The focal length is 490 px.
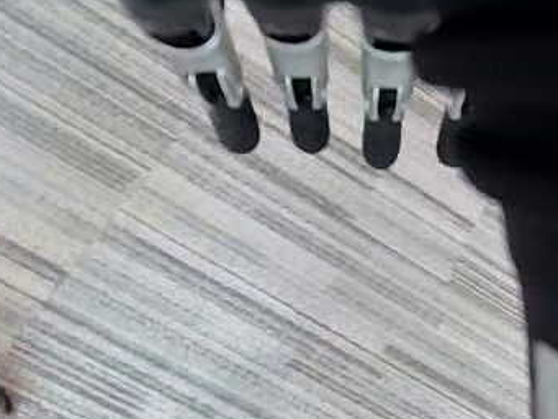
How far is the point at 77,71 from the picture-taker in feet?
1.83

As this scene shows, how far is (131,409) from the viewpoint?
491 mm

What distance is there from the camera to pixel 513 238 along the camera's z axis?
0.174 ft

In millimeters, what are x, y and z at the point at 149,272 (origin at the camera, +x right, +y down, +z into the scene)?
(-123, 64, 522)

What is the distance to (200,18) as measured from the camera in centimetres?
13.6

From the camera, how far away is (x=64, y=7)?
572mm

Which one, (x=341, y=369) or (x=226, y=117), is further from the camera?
(x=341, y=369)

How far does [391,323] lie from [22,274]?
36.0 cm

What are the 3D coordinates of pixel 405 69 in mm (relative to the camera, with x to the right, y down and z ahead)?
(38, -42, 149)

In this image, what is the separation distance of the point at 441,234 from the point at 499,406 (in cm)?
21.1

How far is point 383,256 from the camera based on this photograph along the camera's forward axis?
545 millimetres

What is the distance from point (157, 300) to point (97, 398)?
0.332 feet

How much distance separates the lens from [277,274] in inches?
20.95

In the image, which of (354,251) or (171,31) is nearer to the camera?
(171,31)

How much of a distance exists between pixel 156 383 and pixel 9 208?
21.3 cm

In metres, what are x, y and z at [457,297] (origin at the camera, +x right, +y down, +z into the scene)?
(0.205, 0.101, 0.541)

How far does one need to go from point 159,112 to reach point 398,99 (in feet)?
1.40

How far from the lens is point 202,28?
15.0cm

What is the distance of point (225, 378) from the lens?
19.92 inches

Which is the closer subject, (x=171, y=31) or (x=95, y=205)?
(x=171, y=31)

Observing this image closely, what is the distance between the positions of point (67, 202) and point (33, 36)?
16.9 centimetres
